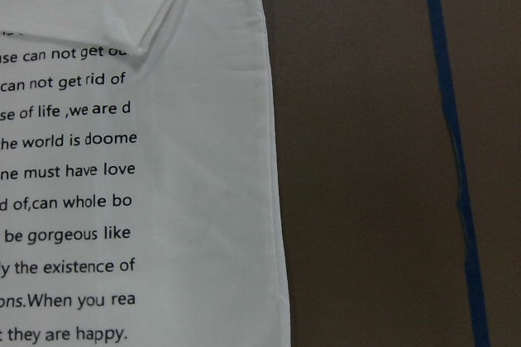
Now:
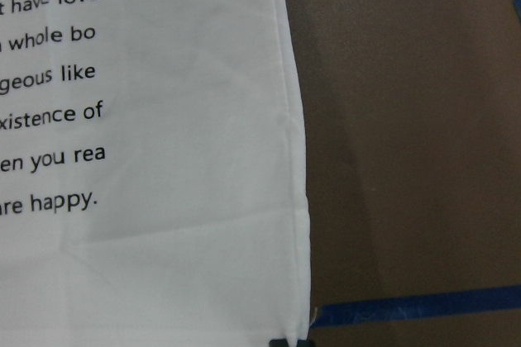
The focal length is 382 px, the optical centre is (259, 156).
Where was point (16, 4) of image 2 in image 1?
[69, 169]
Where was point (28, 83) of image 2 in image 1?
[77, 237]
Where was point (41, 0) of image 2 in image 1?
[90, 171]
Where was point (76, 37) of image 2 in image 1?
[116, 203]
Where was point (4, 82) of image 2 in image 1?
[58, 233]
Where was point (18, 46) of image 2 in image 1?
[70, 205]
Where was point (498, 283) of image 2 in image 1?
out of view
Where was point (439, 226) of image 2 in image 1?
out of view
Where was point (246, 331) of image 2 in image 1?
out of view
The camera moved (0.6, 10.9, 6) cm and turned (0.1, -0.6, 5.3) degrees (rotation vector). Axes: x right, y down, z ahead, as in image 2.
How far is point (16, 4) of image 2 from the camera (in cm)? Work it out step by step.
Match in image 1: (69, 169)
Lens distortion: small
With the camera's turn undone = (69, 169) rotated by (-0.1, 0.6, -5.3) degrees = (76, 187)
Parallax in y = 187 - 4 = 183 px
Pixels from centre = 187 - 156 = 31 px
Depth = (focal length * move down - pixels from centre * move ahead) / parallax = (382 * 10.9 - 31 * 6) / 183 = (4163.8 - 186) / 183 = 3977.8 / 183 = 21.7 cm
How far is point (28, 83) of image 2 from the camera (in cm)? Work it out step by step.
Match in image 1: (77, 237)
Lens distortion: small
With the camera's turn undone = (77, 237) rotated by (-0.1, 0.6, -5.3) degrees = (90, 254)
Parallax in y = 254 - 83 = 171 px
Pixels from centre = 254 - 156 = 98 px
Depth = (focal length * move down - pixels from centre * move ahead) / parallax = (382 * 10.9 - 98 * 6) / 171 = (4163.8 - 588) / 171 = 3575.8 / 171 = 20.9 cm
